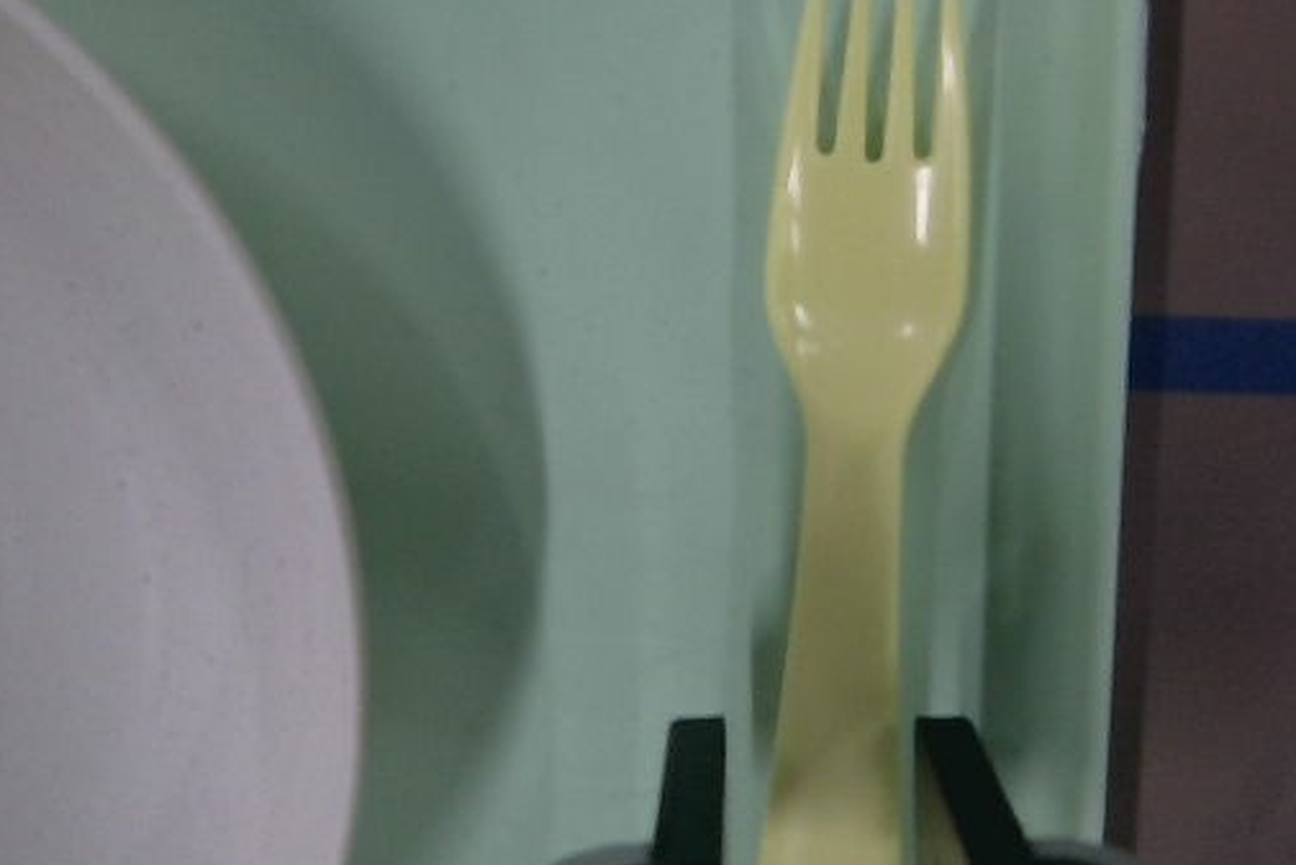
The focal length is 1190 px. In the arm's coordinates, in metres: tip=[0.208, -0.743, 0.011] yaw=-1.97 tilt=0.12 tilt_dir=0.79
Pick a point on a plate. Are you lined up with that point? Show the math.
Plate: at (137, 663)
Spot straight below the gripper: (820, 795)
Offset right in the image ≈ -0.101 m
Offset up in the image ≈ 0.015 m
Image right, in the arm's axes = (cos(yaw), sin(yaw)) = (cos(-1.97), sin(-1.97)) = (-0.389, -0.921)
Image up, in the arm's axes = (-sin(yaw), cos(yaw)) = (0.921, -0.389)
Move = offset right × image right + offset up × image up = -0.101 × (-0.389, -0.921) + 0.015 × (0.921, -0.389) = (0.053, 0.087) m
Goal = tip + move = (0.208, -0.743) + (0.053, 0.087) = (0.261, -0.656) m
Length of the move = √(0.053² + 0.087²) = 0.102 m
Lined up (within 0.02 m)? 0.102 ≥ 0.02, so no
